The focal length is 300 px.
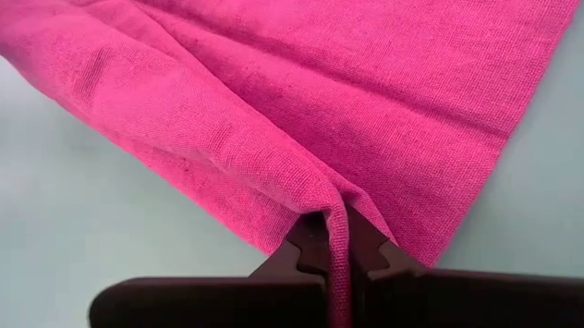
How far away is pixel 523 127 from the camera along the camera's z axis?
110mm

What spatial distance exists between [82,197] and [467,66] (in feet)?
0.73

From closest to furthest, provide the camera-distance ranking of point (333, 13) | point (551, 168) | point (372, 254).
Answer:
point (372, 254)
point (551, 168)
point (333, 13)

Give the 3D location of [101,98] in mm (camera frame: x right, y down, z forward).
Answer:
(-98, -34, 153)

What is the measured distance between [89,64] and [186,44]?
0.167ft

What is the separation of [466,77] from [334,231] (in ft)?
0.29

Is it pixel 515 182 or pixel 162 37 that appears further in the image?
pixel 162 37

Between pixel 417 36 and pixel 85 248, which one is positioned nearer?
pixel 417 36

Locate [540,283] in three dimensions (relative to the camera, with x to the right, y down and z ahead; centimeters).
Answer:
(2.9, 1.4, 3.5)

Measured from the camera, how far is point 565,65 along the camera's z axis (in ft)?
0.35

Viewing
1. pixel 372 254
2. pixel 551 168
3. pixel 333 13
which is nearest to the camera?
pixel 372 254

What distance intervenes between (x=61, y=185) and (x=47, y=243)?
4.0cm

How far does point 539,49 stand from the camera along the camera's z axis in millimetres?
113

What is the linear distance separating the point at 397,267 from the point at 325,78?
0.10 meters

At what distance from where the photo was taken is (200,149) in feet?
0.41

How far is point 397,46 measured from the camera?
134mm

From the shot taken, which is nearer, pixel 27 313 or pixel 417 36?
pixel 417 36

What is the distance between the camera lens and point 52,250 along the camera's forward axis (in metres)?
0.19

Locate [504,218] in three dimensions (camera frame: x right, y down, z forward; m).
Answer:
(0.078, 0.020, 0.109)

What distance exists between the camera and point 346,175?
0.433 ft

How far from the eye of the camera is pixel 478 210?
113mm

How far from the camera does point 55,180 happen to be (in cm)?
19.8
